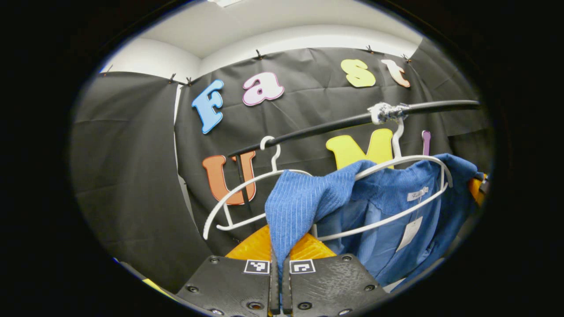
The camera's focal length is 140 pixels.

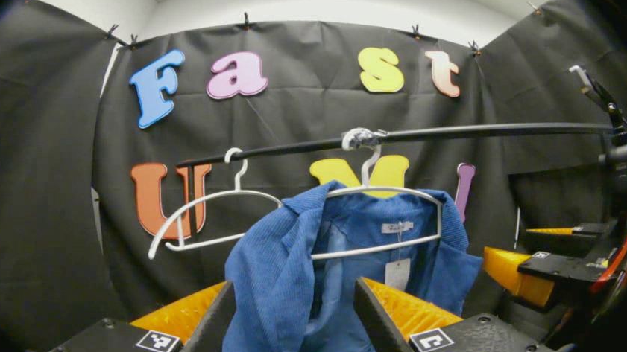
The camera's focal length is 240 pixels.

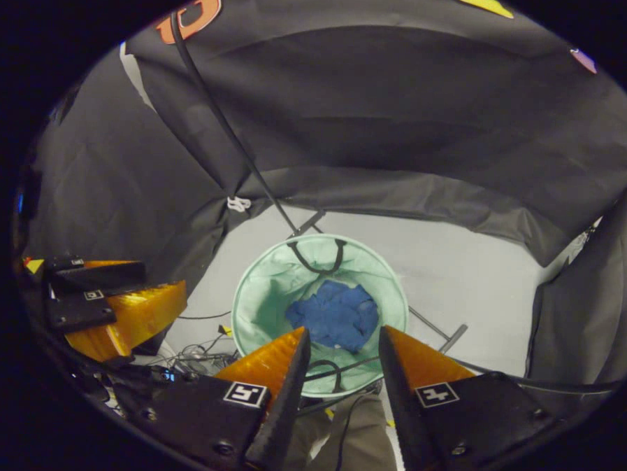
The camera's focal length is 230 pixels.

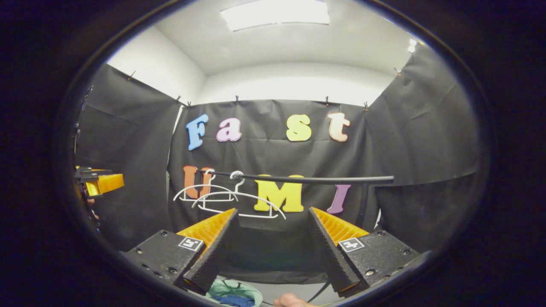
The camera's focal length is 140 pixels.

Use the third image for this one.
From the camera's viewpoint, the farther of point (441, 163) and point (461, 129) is point (441, 163).
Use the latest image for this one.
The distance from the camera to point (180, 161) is 88 centimetres.
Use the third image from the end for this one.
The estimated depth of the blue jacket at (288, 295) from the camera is 21 centimetres.
